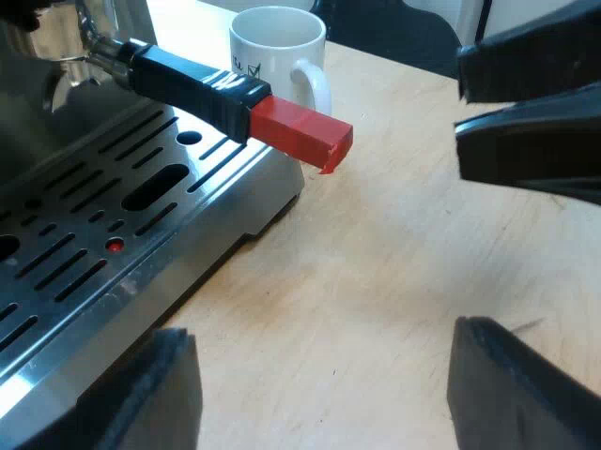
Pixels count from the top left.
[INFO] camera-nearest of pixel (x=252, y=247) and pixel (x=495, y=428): pixel (x=495, y=428)
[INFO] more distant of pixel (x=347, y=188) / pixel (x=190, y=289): pixel (x=347, y=188)
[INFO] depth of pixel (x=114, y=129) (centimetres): 42.3
